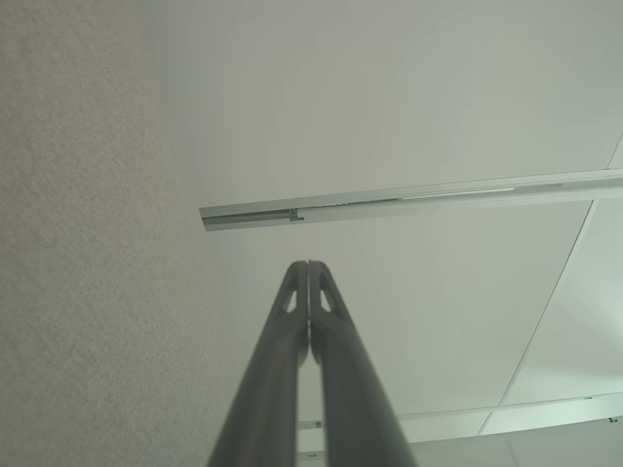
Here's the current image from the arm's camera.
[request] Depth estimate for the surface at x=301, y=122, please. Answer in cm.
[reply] Roughly 49.8 centimetres.
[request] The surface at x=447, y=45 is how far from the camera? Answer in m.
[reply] Roughly 0.444 metres.
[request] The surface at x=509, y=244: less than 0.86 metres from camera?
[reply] Yes.
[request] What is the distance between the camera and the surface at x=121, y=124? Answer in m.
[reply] Roughly 0.241 metres.
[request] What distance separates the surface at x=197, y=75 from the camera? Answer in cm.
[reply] Roughly 49.1 centimetres.
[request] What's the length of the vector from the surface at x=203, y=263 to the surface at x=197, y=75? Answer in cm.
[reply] Roughly 29.8 centimetres.
